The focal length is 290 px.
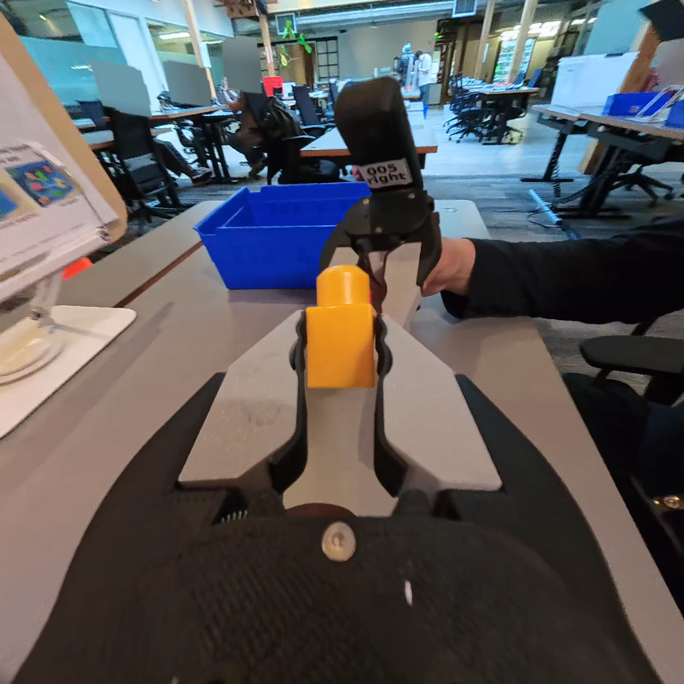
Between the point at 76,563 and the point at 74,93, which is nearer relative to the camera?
the point at 76,563

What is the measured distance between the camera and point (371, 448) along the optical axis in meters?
0.249

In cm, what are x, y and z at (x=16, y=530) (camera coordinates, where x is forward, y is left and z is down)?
(21.4, 24.3, 14.0)

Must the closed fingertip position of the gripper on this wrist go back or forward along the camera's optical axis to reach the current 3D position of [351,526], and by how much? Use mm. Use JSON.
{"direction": "back", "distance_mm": 101}

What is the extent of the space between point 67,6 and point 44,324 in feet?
25.659

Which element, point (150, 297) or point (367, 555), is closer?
point (367, 555)

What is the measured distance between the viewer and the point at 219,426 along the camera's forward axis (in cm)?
7.5

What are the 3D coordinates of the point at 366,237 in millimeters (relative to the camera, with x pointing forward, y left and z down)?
(238, -20, -87)

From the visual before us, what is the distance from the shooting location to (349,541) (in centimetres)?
5.1

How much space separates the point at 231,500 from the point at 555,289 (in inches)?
16.03

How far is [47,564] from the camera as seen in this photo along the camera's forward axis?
19.7 centimetres

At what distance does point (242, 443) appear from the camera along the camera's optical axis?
7.1cm

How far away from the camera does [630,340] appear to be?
1.749ft

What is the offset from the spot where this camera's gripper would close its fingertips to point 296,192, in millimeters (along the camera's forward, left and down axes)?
(384, 85, -264)

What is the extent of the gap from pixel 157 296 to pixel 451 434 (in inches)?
20.05

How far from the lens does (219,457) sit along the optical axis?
0.068 metres

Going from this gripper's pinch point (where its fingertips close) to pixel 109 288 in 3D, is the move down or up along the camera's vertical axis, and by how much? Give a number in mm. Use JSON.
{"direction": "up", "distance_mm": 76}

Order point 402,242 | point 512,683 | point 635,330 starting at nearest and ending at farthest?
point 512,683
point 402,242
point 635,330

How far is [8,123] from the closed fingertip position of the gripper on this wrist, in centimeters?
38.4

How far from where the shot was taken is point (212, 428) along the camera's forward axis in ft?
0.245

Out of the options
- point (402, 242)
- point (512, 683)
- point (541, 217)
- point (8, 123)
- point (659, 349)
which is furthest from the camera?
point (541, 217)

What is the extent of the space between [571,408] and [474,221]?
0.484 meters

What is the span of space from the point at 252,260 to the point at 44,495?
12.73 inches

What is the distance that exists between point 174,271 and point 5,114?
10.40 inches

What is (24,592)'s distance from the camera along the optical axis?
0.186 m

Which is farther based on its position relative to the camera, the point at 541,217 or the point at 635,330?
the point at 541,217

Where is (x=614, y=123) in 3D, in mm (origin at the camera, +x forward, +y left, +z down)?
(1773, -1683, -1351)
